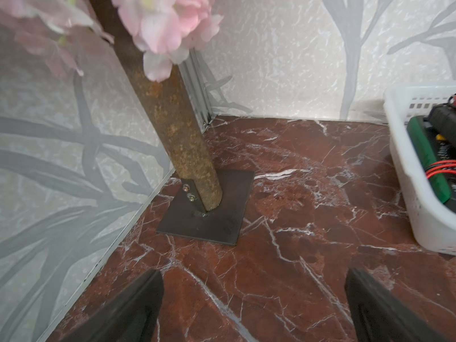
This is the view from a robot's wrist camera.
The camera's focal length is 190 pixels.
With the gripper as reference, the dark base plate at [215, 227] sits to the left.
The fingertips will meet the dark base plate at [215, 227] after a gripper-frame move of 60 mm to the left, 127 mm down and 173 mm forward.
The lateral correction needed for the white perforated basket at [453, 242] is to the right.
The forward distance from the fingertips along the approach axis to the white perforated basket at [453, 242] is 83 mm.
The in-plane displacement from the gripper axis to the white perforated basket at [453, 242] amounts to 208 mm to the right and 65 mm down.
